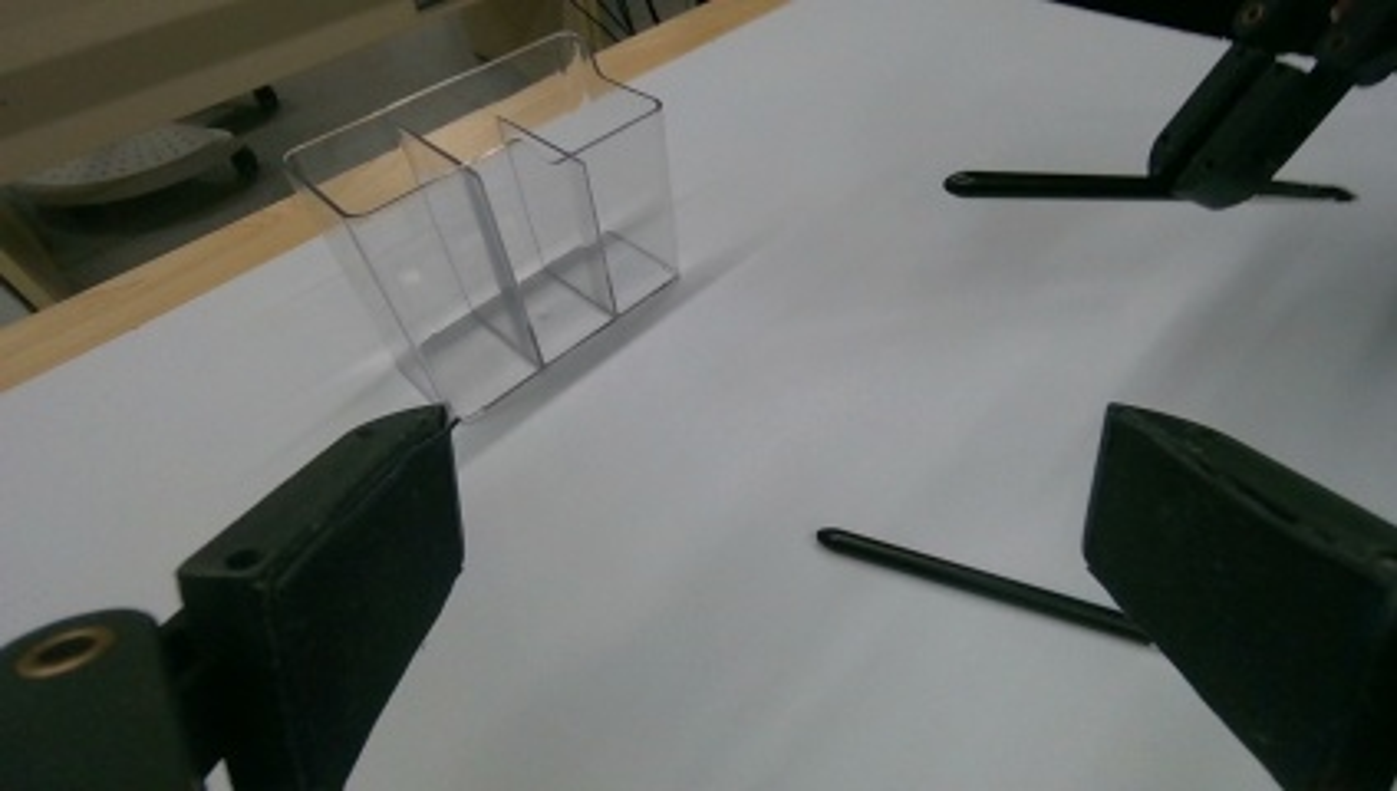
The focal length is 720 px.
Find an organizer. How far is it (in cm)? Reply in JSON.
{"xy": [485, 199], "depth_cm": 23.7}
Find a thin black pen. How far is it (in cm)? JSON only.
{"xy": [1092, 617], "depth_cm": 21.3}
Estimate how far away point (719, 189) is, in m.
0.39
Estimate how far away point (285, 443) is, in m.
0.29
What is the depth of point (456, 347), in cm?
26.7
